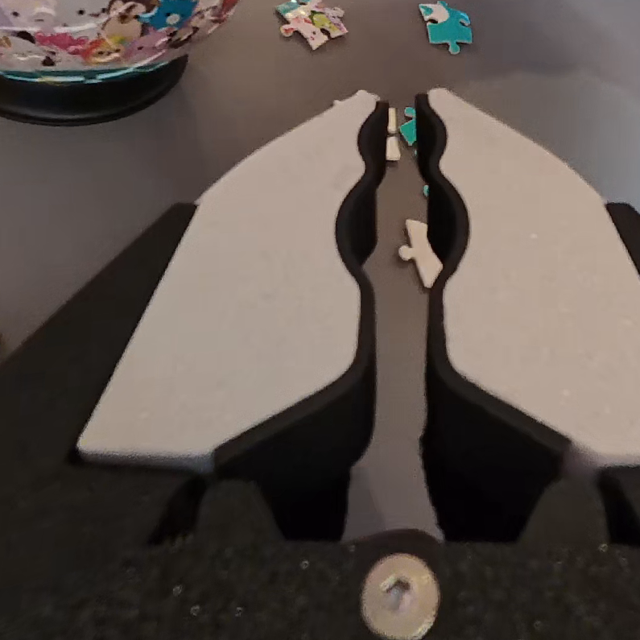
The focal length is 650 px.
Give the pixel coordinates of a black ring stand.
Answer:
[55,94]

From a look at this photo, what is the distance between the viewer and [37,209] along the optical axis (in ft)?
0.720

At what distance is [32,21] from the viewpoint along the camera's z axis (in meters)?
0.165

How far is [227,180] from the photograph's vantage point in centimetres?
10.0

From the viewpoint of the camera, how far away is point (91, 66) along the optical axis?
0.617 ft

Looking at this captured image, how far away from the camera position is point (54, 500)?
0.228 feet

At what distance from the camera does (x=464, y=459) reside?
7.9 centimetres

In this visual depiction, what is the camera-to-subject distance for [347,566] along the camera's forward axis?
2.29 inches
